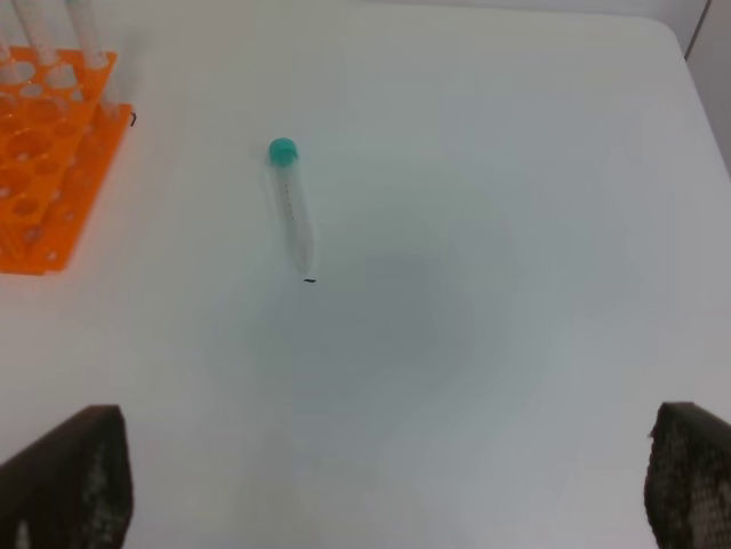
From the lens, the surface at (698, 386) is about 0.422m away.
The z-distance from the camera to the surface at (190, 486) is 0.384m.
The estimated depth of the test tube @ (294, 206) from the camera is 0.520m.
